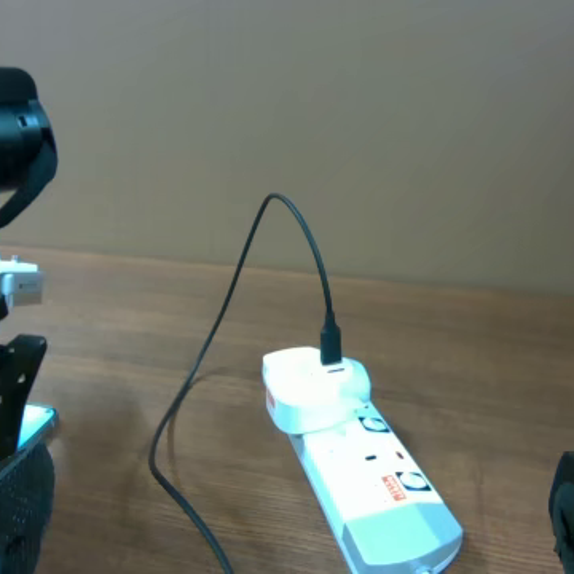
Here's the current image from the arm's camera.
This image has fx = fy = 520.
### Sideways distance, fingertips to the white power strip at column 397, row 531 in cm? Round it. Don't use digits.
five centimetres right

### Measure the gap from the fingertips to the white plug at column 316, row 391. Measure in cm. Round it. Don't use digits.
twenty-five centimetres

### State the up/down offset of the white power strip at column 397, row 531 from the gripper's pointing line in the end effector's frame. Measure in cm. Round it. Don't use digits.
seventeen centimetres down

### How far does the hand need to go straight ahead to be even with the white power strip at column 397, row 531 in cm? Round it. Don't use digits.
thirteen centimetres

